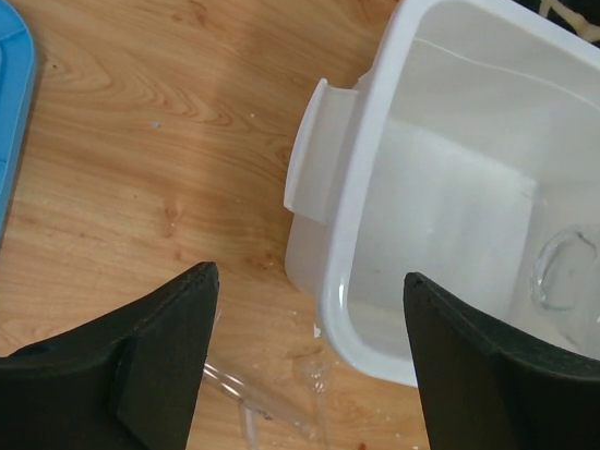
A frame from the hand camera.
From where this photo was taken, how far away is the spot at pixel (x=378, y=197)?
Approx. 42 cm.
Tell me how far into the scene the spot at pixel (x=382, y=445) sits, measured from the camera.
Approx. 42 cm.
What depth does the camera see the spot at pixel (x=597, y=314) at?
Approx. 21 cm.
